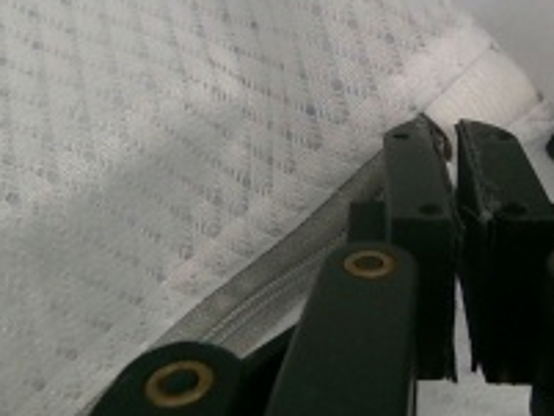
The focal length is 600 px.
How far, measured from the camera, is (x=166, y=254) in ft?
0.375

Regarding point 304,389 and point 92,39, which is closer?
point 304,389

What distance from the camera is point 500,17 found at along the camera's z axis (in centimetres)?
19.0

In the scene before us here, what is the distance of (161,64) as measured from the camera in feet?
0.465

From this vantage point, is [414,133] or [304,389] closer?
[304,389]

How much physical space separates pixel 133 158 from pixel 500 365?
0.282 feet

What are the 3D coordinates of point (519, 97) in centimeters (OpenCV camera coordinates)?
(5.7, -2.6, 13.2)

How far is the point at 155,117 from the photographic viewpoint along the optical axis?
0.136 metres

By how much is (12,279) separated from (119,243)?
17mm

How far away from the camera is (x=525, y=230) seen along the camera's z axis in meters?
0.074

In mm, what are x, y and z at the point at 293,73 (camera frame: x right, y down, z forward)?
(4, -32, 143)

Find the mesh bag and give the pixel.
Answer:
[78,81]

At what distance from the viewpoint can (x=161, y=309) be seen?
0.108 meters

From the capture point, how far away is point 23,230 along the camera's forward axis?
0.107 metres

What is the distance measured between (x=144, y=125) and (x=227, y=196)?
2.7 centimetres

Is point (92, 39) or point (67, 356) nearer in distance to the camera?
point (67, 356)

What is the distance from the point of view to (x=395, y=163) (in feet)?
0.308
